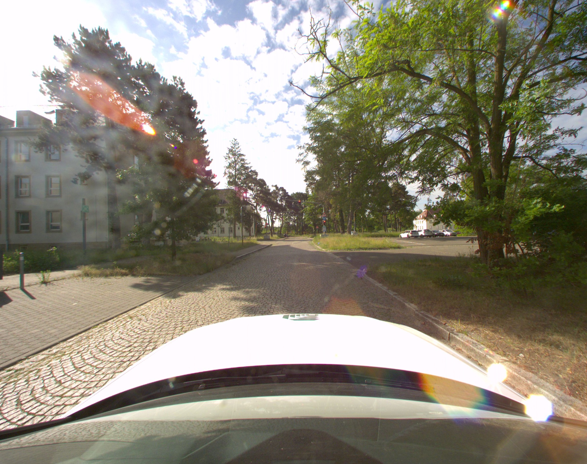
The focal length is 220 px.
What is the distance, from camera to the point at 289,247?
23062 millimetres

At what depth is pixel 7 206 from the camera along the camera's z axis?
71.2 ft

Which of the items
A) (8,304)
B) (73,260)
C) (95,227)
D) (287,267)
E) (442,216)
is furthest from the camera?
(95,227)

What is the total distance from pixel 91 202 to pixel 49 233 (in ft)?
16.7

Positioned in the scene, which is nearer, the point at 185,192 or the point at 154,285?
the point at 154,285

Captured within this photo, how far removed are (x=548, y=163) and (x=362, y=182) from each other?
6299 millimetres

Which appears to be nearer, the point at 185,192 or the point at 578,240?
the point at 578,240

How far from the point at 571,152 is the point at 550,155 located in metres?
0.88

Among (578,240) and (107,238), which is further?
(107,238)

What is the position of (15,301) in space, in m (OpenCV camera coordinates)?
(-7.21, 1.78, 5.61)

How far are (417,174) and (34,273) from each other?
14.8 m

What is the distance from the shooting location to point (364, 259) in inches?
471

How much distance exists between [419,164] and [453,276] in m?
2.63

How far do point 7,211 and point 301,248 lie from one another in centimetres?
2931

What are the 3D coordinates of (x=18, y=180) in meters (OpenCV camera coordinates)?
(-27.66, -4.93, 21.81)

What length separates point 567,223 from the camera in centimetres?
512

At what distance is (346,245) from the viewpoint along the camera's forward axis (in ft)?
63.9

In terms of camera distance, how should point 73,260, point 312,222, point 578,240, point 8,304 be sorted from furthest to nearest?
point 312,222 > point 73,260 > point 578,240 > point 8,304

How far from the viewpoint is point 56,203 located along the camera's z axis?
854 inches

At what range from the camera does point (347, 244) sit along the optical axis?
19.6 m

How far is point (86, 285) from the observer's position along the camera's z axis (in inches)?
281

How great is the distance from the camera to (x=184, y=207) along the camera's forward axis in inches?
448

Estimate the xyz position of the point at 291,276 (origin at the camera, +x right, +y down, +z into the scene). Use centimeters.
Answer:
(-22, 160, 781)
